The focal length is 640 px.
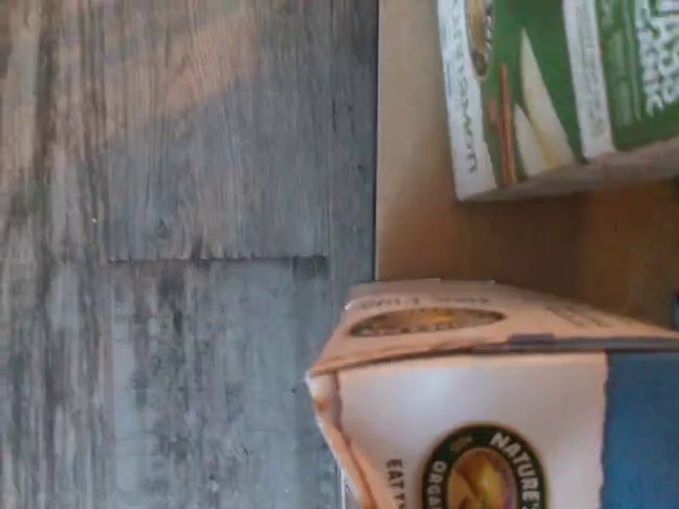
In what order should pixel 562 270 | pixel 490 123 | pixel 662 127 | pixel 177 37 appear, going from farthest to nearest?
1. pixel 177 37
2. pixel 562 270
3. pixel 490 123
4. pixel 662 127

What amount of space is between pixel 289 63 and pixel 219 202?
0.093 meters

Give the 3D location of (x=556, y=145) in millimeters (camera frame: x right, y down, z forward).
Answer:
(54, -31, 167)

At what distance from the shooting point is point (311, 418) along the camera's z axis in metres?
0.390

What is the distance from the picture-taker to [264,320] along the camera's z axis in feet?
1.270

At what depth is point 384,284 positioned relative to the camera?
0.282 m

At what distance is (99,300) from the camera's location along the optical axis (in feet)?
1.268

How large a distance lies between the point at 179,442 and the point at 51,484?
82 millimetres

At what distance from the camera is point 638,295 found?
312 mm

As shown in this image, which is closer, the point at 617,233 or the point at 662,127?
the point at 662,127

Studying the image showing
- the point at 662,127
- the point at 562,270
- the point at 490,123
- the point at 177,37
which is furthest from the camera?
the point at 177,37

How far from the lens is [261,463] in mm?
390

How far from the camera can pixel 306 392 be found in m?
0.389

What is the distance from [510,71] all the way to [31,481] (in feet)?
1.197

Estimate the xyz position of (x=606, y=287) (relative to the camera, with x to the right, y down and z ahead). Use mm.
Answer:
(125, 11, 311)

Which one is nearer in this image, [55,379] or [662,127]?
[662,127]

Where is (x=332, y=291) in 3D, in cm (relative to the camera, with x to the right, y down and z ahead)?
(-1.0, 1.5, 38.7)

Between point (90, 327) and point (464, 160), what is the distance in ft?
0.815

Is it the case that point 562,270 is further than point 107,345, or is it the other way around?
point 107,345

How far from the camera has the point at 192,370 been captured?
0.388 m

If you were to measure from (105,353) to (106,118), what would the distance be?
5.55 inches

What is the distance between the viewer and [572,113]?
6.06 inches

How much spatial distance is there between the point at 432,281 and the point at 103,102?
23.2cm
